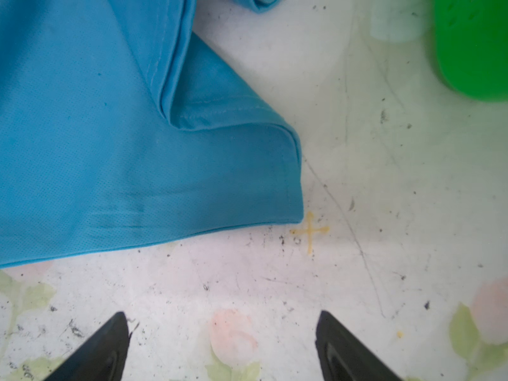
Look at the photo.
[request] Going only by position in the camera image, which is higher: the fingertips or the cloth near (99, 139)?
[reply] the cloth near (99, 139)
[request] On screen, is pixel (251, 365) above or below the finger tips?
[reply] below
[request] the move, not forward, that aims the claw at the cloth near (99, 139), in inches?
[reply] left: 3.0; up: 2.3
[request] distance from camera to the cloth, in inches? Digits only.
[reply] 5.4
